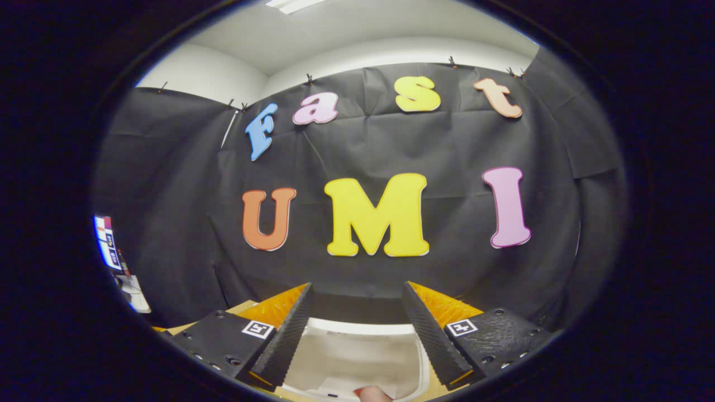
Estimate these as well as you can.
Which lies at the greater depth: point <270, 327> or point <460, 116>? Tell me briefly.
Point <460, 116> is the more distant one.

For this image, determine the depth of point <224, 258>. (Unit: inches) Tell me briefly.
I'd estimate 28.2 inches.

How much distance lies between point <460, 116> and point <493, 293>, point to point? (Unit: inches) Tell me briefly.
That's roughly 30.3 inches.

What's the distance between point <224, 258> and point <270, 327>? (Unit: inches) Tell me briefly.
My estimate is 38.6 inches.

